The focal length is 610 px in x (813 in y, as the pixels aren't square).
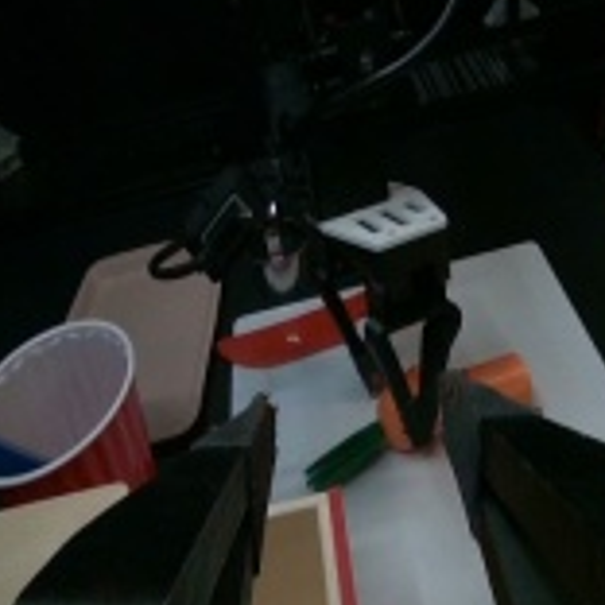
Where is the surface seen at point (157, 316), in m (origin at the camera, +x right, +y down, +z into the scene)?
(-0.137, 0.010, 0.588)

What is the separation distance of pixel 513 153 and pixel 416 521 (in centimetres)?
38.3

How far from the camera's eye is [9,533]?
0.284m

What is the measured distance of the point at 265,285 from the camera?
1.919 feet

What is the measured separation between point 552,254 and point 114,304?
0.418m

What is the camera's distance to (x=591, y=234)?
0.534 m

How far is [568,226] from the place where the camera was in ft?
1.795

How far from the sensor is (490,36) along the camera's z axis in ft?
2.736

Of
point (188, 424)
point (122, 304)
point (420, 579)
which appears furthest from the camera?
point (122, 304)

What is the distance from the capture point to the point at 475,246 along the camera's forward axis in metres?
0.558

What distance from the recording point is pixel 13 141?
0.896 meters

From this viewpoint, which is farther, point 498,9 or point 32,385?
point 498,9

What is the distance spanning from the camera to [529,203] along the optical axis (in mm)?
583

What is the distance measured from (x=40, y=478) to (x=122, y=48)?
653mm

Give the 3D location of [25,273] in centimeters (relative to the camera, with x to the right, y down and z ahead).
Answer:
(-30.6, -2.4, 69.6)

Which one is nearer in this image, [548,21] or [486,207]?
[486,207]

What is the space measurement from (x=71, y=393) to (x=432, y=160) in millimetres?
425

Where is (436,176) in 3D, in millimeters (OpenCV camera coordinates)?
(144, -102, 646)

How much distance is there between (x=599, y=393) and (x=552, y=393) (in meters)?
0.032

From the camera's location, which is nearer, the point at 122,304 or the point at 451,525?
the point at 451,525

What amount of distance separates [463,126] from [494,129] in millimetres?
37

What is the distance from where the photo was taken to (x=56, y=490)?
316 millimetres

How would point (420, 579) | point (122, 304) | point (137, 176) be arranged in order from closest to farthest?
point (420, 579) → point (122, 304) → point (137, 176)
